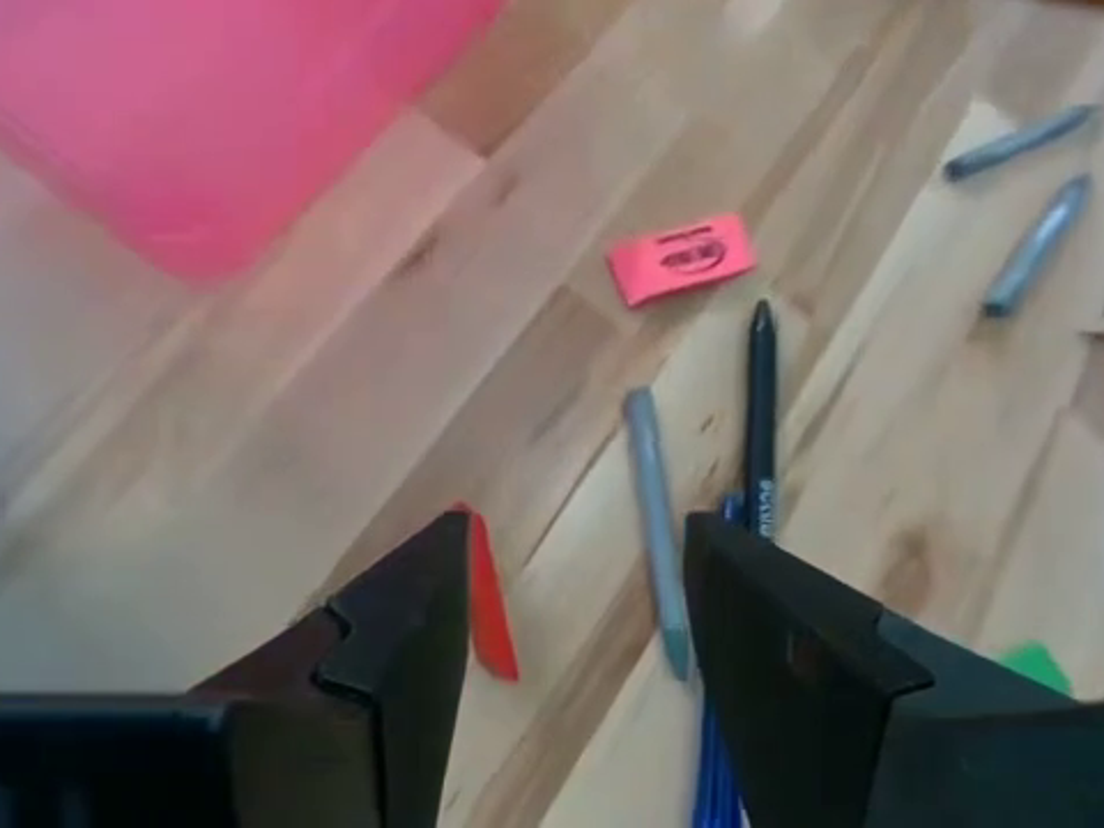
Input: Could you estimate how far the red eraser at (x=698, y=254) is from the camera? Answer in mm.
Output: 255 mm
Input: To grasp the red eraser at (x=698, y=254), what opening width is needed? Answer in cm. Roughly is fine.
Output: 2 cm
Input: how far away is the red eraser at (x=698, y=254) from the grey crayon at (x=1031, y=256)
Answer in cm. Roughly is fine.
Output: 14 cm
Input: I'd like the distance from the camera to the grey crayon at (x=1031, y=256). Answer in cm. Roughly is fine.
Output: 29 cm
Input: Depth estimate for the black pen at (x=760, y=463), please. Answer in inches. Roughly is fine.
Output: 9 in
